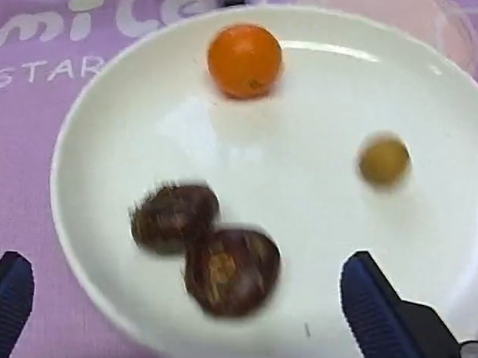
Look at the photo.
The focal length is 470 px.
- open gripper how much for the wrinkled brown fruit seen at (232,264)? In centimeters, please. Just the number.
= 4.0
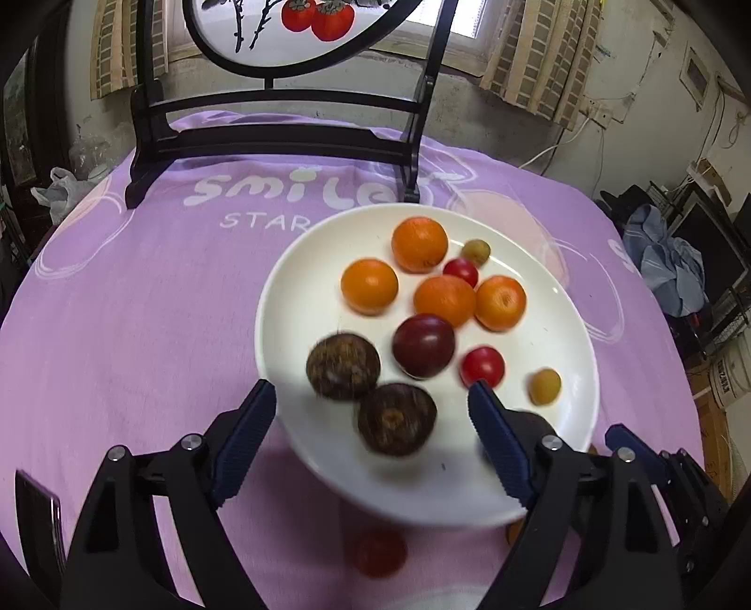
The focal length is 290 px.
- open gripper how much for the dark wrinkled fruit seen at (342,367)? In centimeters, please. Just the number.
= 4.2
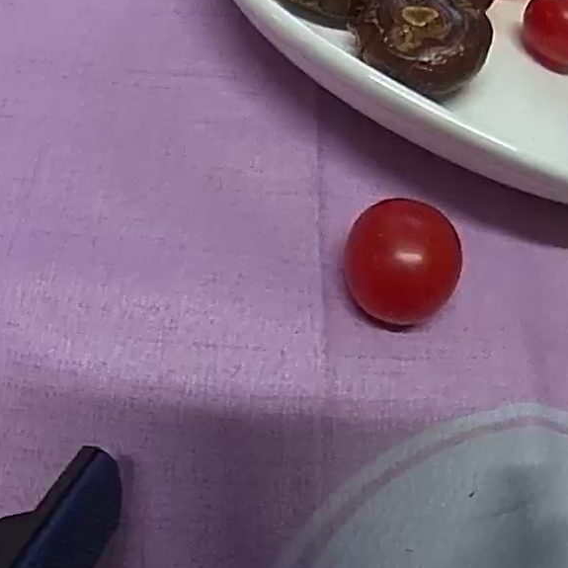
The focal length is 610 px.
- open gripper how much for the cherry tomato seen at (401,252)? In centimeters, please. Just the number.
= 2.8
